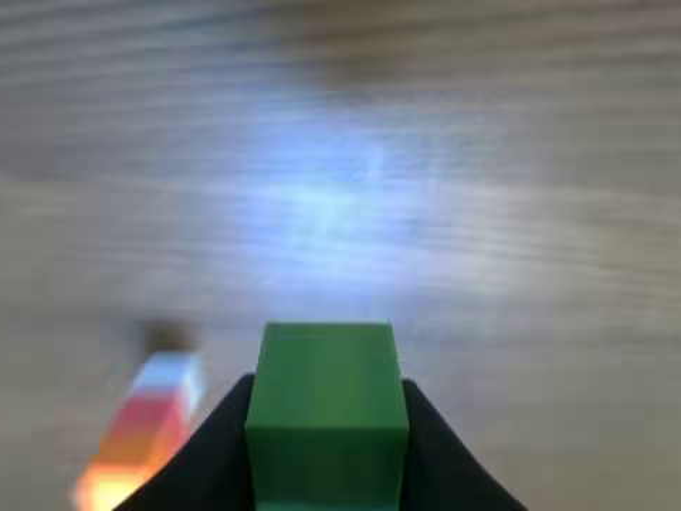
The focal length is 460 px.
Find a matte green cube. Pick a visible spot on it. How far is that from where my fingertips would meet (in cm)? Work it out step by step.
Where the fingertips would meet: at (328, 397), depth ~ 9.8 cm
Matte green cube: at (328, 418), depth ~ 7.9 cm
Forward = object depth - fingertip depth = 7.9 - 9.8 = -1.9 cm
Right of the fingertips ~ 0.0 cm
Down from the fingertips ~ -0.2 cm
Straight-line distance = sqrt(forward**2 + right**2 + down**2) = sqrt((-1.9)**2 + 0.0**2 + (-0.2)**2) = 1.9 cm
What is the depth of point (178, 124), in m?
0.184
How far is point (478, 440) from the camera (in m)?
0.264
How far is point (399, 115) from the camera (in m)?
0.180
